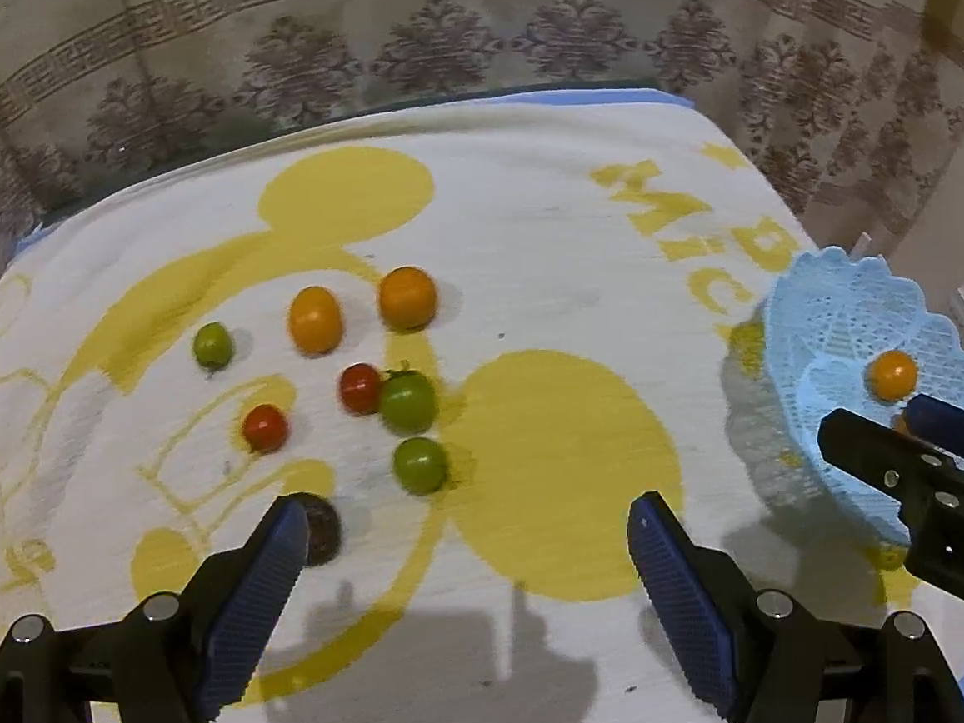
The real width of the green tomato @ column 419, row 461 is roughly 29 millimetres.
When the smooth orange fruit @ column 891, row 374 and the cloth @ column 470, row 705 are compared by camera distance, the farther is the smooth orange fruit.
